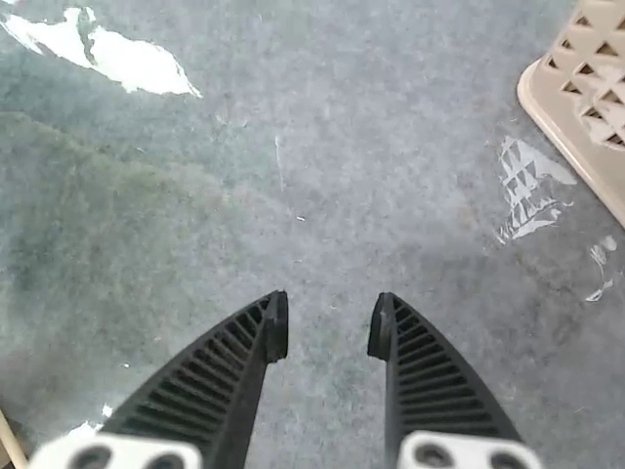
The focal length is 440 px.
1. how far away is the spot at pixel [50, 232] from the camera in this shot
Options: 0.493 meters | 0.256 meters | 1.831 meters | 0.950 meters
0.256 meters
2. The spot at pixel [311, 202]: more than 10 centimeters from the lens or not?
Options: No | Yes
Yes
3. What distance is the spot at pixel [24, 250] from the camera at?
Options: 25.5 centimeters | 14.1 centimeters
25.5 centimeters
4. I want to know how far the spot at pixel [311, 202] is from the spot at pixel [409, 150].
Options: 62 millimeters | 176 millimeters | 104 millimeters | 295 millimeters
62 millimeters
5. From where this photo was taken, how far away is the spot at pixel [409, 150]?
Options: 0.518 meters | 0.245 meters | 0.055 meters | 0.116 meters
0.245 meters
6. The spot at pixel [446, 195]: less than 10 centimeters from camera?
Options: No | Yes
No
